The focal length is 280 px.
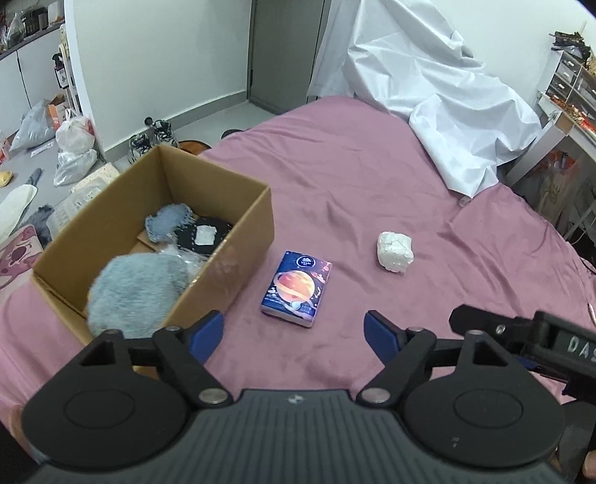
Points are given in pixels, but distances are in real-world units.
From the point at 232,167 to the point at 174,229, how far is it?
0.150 meters

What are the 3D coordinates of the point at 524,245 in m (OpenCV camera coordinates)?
(0.394, -0.004, 0.354)

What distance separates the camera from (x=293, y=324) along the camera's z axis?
0.855 ft

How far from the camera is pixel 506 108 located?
0.457 meters

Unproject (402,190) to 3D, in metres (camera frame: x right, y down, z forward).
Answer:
(0.166, -0.089, 0.398)

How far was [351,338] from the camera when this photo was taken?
25.4 centimetres

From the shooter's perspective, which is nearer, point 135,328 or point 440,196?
point 135,328

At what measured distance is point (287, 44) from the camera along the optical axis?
3.619ft

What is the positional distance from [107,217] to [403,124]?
1.856ft

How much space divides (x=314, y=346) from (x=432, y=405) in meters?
0.205

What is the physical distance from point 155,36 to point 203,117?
56.6 cm

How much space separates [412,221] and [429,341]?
30.4cm

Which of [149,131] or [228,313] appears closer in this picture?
[228,313]

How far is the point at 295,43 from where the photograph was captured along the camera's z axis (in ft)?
3.514

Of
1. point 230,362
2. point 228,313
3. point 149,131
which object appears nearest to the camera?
point 230,362

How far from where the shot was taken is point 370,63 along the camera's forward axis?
533 millimetres

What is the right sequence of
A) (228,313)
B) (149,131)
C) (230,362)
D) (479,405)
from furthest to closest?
(149,131) > (228,313) > (230,362) > (479,405)

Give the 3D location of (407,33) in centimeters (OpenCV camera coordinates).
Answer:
(31.2, -59.8, 54.8)

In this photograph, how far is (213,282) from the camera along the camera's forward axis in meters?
0.203

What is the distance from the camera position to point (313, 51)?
3.435ft

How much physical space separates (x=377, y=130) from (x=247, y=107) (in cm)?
120.3

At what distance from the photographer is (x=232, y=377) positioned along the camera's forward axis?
0.744 ft

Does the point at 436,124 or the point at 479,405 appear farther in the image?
the point at 436,124
